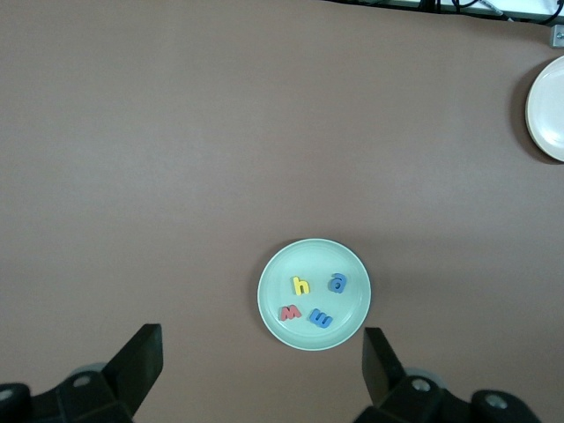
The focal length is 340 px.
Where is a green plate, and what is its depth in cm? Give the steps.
Position in the image: (318, 262)
Endpoints: (257, 294), (370, 294)
Span in pixels = 370 - 257 = 113 px
Actual span ≈ 19.9 cm
Depth = focal length * actual span / span in pixels = 340 * 19.9 / 113 = 59.9 cm
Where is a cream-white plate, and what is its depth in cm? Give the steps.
Position in the image: (545, 100)
Endpoints: (545, 68), (545, 152)
Span in pixels = 152 - 68 = 84 px
Actual span ≈ 15.0 cm
Depth = focal length * actual span / span in pixels = 340 * 15.0 / 84 = 60.7 cm
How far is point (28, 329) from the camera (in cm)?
58.6
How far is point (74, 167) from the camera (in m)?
0.58
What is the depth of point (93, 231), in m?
0.59
